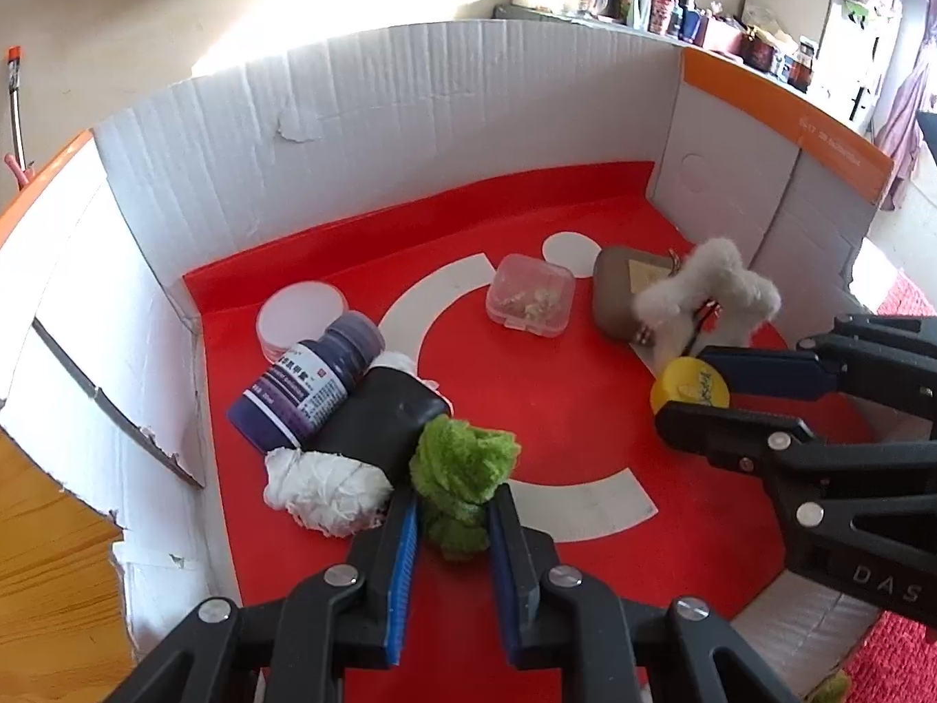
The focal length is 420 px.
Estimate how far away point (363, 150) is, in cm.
14.8
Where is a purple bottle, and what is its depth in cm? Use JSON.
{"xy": [306, 387], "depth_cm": 12.4}
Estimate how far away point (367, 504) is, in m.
0.111
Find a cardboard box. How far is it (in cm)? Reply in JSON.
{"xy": [383, 120], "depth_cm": 14.2}
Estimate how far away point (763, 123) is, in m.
0.125
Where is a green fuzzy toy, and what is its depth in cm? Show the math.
Position in the image: (461, 471)
Edges: (409, 471), (489, 499)
Size in pixels = √((489 - 409)² + (499 - 471)²) = 85 px
Physical size ≈ 2.3 cm
Depth = focal length × physical size / size in pixels = 420 × 2.3 / 85 = 11.4 cm
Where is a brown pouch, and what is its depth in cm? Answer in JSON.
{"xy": [624, 284], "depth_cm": 15.6}
